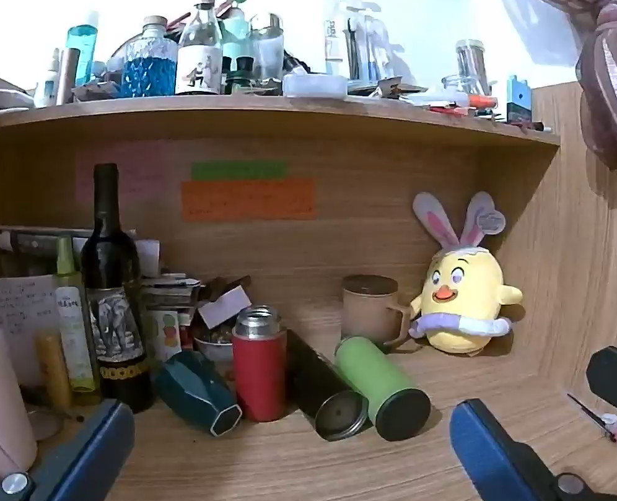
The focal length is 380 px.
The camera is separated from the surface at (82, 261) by 36.8 centimeters.
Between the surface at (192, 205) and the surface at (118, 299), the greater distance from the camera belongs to the surface at (192, 205).
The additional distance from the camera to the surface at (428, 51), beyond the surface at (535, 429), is 27.3 centimeters.
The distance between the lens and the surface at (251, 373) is 39.2 centimeters.
